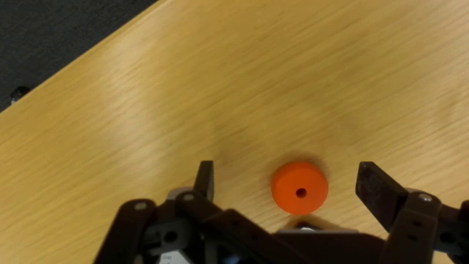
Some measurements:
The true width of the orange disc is 3.7 centimetres.
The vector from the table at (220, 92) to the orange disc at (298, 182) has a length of 7.6 centimetres.
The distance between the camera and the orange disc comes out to 17.3 centimetres.
